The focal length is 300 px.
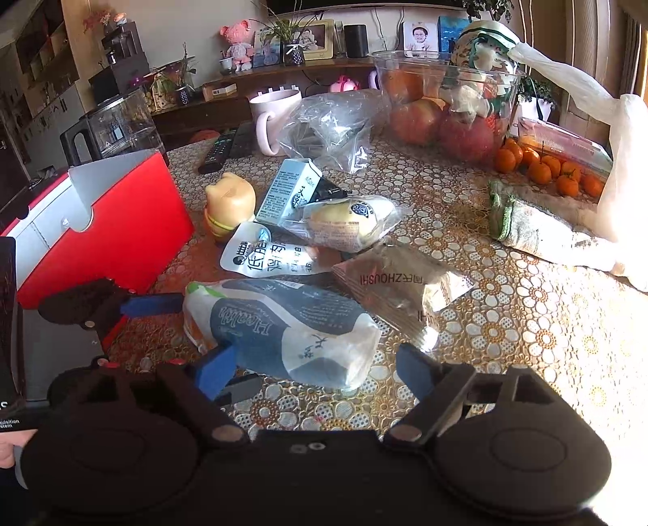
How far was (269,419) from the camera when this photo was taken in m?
0.178

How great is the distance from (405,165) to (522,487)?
403 millimetres

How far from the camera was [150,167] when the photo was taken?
245 millimetres

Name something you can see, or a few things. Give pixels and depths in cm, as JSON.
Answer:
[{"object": "pale blue small carton", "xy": [290, 190], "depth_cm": 27.9}, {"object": "brown crinkled snack wrapper", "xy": [405, 287], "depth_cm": 18.4}, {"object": "white plastic food packet", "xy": [284, 332], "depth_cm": 13.8}, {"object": "white flat pouch", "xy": [267, 257], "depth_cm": 23.7}]

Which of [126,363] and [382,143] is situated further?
[382,143]

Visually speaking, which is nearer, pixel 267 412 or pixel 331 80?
pixel 267 412

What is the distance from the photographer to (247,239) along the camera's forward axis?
25.0 centimetres

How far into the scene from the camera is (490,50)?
0.271 meters

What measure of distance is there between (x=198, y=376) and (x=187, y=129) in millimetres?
2191

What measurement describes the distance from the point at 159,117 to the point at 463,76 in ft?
7.272

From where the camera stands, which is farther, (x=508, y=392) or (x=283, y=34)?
(x=283, y=34)

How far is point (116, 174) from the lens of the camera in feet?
0.996

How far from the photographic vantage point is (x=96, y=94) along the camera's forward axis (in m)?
1.696

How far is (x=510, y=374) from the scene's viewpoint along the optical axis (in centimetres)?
7.8

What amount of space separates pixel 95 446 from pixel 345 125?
401 millimetres

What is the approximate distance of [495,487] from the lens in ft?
0.117

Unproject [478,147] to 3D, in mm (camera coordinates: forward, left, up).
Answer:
(342, -218, 176)

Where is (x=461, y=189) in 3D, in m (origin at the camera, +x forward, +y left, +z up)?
(0.327, -0.174, 0.106)
